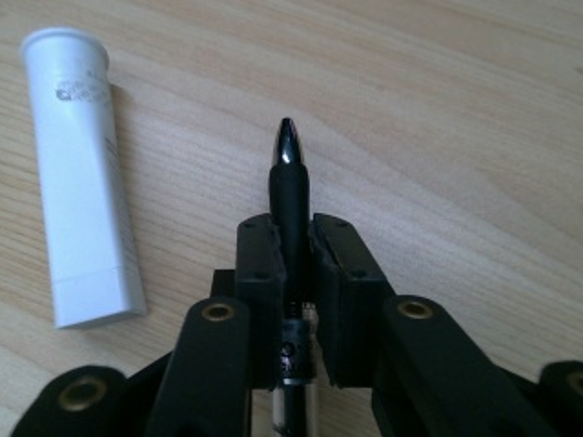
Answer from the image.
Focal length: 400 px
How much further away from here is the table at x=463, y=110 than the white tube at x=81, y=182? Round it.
0.04 meters
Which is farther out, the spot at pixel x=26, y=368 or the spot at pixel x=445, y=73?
the spot at pixel x=445, y=73
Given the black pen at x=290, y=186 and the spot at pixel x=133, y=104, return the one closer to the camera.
the black pen at x=290, y=186
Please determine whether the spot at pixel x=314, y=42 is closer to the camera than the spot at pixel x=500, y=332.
nope
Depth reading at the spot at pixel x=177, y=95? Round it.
0.14 meters
